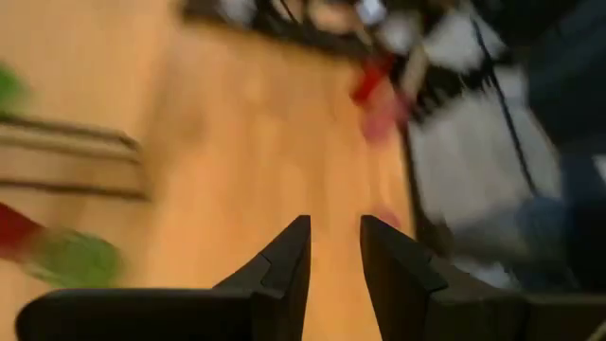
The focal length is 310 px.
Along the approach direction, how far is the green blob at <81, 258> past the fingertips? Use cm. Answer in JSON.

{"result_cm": 17.8}

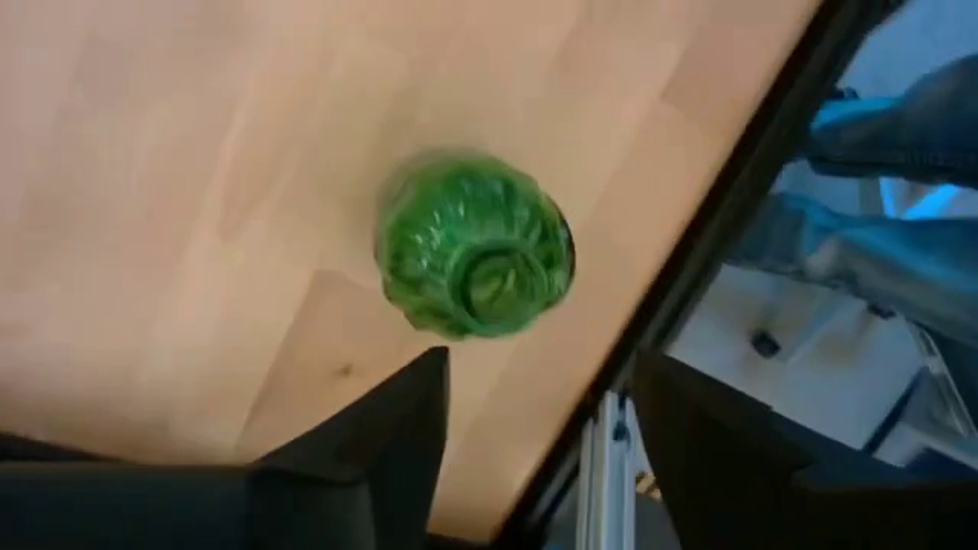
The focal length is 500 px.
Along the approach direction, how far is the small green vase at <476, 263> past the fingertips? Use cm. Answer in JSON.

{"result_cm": 4.3}

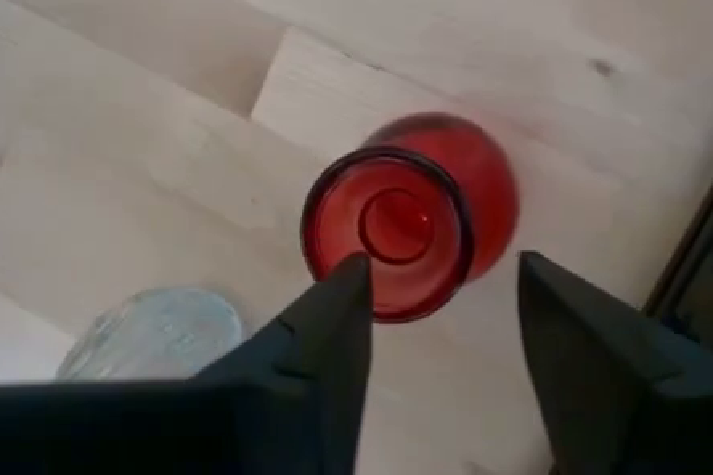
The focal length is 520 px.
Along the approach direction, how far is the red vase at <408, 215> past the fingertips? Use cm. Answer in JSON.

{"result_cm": 2.4}

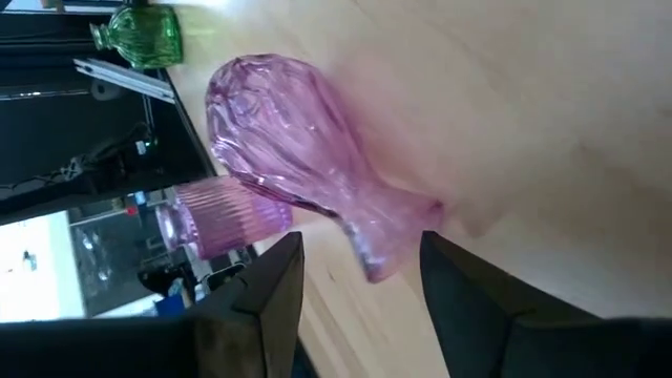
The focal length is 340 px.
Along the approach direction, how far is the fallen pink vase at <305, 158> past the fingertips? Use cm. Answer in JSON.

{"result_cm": 3.4}

